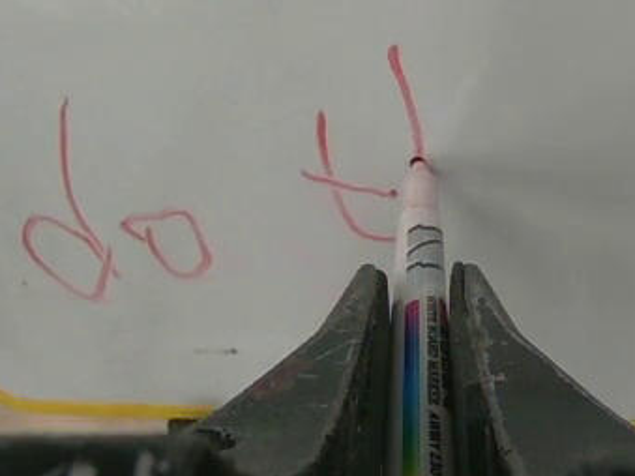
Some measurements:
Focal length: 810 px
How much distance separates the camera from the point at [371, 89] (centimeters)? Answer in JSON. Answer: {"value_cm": 19.6}
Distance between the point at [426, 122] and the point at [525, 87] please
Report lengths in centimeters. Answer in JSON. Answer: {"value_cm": 2.7}
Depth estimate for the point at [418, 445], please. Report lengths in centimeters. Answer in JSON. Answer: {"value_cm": 10.2}
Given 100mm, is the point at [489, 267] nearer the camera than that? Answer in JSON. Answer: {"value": false}
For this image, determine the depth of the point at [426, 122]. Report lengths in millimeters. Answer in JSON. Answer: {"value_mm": 196}
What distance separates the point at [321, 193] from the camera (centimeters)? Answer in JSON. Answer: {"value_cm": 21.9}
